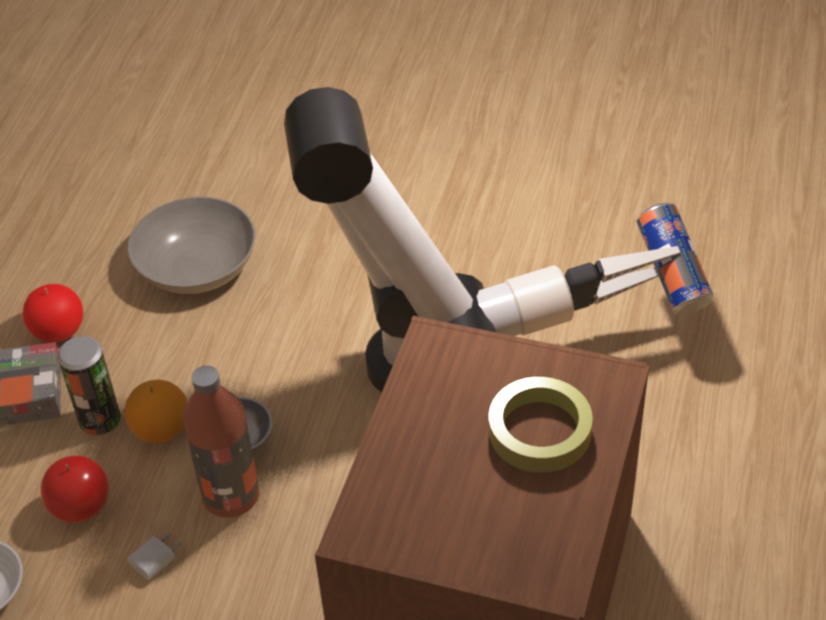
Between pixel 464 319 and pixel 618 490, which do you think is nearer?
pixel 618 490

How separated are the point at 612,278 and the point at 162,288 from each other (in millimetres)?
601

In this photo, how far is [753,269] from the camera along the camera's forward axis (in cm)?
200.4

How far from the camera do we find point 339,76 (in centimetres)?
232.2

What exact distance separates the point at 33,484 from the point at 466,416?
0.605 metres

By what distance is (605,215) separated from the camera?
2086 mm

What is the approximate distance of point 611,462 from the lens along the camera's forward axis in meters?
1.460

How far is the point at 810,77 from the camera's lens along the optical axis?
7.470 feet

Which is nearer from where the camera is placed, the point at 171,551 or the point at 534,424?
the point at 534,424

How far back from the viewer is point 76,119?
2274mm

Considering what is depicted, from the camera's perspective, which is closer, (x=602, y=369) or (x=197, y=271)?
(x=602, y=369)

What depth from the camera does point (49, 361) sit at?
1.888 metres

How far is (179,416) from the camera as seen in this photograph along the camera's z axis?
1.805 meters

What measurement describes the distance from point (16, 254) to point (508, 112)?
29.65 inches

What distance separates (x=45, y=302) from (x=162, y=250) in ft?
0.671

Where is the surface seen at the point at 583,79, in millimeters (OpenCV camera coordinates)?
(264, -356, 2293)

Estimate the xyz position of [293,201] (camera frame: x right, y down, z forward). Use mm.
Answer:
(-171, -155, 2129)

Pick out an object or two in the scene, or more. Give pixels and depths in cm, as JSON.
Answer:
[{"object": "bottle", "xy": [220, 446], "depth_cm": 166.1}, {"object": "charger", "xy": [152, 556], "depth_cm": 170.3}]
